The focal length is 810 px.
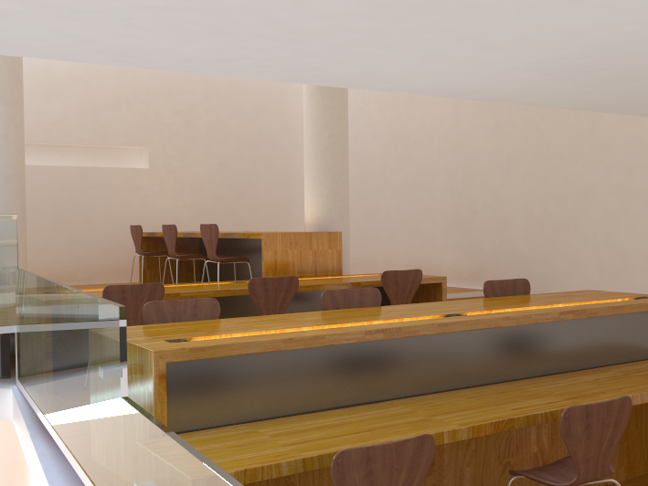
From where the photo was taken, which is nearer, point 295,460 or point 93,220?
point 295,460

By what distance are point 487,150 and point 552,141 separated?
2.81 ft

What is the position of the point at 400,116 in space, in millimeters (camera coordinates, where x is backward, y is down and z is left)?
(-9252, -1448, -879)

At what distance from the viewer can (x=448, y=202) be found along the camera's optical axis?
8568 millimetres

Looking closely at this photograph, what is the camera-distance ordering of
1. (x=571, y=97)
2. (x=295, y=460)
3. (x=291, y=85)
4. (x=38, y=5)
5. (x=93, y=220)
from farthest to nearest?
(x=291, y=85) → (x=93, y=220) → (x=295, y=460) → (x=571, y=97) → (x=38, y=5)

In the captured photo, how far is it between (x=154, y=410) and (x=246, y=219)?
25.5 feet

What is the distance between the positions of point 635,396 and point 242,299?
3.64 meters

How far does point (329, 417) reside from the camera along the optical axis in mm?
3167

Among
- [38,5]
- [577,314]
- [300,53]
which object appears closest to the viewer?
[38,5]

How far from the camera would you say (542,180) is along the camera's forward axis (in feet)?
24.3

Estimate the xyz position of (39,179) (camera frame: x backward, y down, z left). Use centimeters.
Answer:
(-929, -72, 322)

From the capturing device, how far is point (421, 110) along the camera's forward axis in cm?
892

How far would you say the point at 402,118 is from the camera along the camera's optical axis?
9.22 meters

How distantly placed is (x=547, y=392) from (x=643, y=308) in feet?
3.61

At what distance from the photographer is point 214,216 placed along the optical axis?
34.1 feet

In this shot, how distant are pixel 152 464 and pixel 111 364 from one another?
0.59 meters

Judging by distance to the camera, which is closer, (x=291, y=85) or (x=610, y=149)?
(x=610, y=149)

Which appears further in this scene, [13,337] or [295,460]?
[13,337]

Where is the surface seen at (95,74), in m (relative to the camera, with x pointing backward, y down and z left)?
(-9.59, -1.98, 2.68)

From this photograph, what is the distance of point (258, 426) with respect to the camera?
3.06 metres

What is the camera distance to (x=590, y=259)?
695 centimetres

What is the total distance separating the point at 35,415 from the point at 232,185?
18.8 ft

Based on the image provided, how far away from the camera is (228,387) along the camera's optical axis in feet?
10.1
